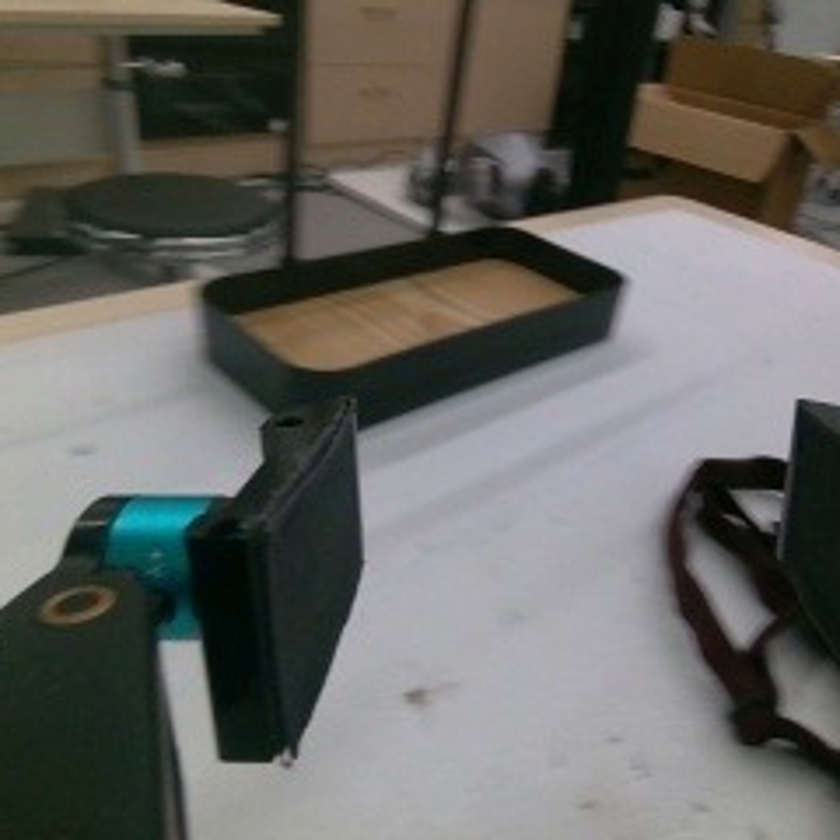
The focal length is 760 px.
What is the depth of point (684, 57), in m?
2.191
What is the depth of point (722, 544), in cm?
26.7
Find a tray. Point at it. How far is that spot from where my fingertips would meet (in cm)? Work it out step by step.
Where the fingertips would meet: at (565, 470), depth ≈ 11.4 cm
Tray: at (393, 323), depth ≈ 36.3 cm
Ahead = object depth - fingertip depth = 36.3 - 11.4 = 24.9 cm
Right of the fingertips ≈ -6.1 cm
Down from the fingertips ≈ -5.3 cm
Total distance = sqrt(ahead^2 + right^2 + down^2) = sqrt(24.9^2 + (-6.1)^2 + (-5.3)^2) = 26.2 cm
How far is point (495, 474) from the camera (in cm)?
28.7
